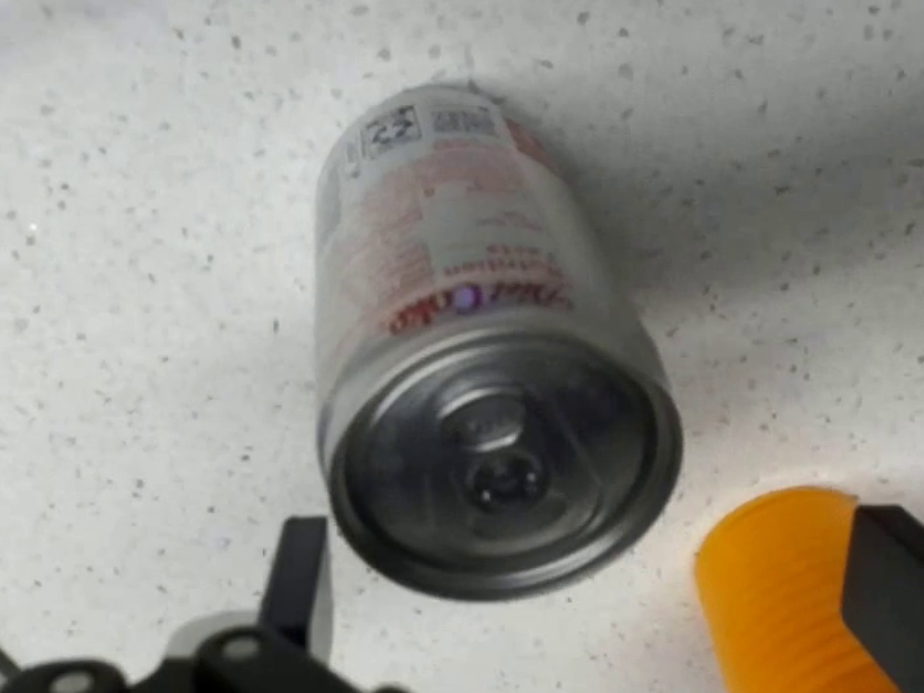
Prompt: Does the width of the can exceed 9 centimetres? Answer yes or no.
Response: no

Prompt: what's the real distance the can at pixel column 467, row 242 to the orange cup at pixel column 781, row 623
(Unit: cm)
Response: 16.2 centimetres

